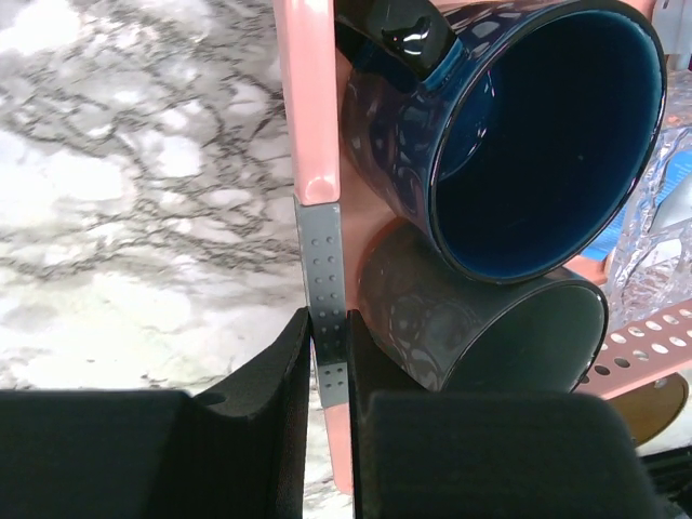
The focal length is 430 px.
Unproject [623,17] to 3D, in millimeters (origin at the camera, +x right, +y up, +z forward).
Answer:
(75, 68, 115)

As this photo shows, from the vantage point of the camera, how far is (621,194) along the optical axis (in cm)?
14.6

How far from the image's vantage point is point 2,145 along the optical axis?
19.2 cm

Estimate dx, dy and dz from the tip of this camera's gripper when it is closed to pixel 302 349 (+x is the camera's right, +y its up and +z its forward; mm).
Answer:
(-5, -3, -40)

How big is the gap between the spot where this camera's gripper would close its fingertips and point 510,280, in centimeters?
6.5

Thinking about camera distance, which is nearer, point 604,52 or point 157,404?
point 157,404

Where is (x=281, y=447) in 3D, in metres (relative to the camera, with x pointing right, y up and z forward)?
(-0.012, -0.032, 0.075)

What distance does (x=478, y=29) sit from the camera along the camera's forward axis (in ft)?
0.387

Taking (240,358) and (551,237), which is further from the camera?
(240,358)

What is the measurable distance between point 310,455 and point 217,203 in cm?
22.4

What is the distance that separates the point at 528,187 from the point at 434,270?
0.053m

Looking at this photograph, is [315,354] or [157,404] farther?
[315,354]

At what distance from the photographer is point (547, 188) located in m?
0.172

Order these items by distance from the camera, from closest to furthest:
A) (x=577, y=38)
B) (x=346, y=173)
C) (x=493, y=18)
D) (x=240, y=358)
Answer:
(x=493, y=18)
(x=577, y=38)
(x=346, y=173)
(x=240, y=358)

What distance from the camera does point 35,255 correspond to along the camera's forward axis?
0.218 metres

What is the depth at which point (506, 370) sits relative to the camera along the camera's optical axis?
20.5 centimetres

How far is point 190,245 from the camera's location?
0.235m

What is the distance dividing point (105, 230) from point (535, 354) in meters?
0.227

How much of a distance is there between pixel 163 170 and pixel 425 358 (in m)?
0.156

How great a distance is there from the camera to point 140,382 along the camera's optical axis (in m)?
0.271

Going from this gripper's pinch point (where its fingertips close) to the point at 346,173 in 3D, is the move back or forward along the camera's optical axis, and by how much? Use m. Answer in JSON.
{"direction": "forward", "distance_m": 0.046}

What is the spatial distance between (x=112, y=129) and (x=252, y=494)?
194 millimetres

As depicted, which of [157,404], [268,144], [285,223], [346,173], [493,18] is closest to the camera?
[157,404]

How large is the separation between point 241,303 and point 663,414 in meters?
0.394

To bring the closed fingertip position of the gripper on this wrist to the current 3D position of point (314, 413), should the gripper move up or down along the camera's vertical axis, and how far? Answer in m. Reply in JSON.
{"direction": "down", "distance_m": 0.094}

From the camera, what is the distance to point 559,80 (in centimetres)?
15.7

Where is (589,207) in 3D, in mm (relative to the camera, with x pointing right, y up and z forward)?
(89, 21, 156)
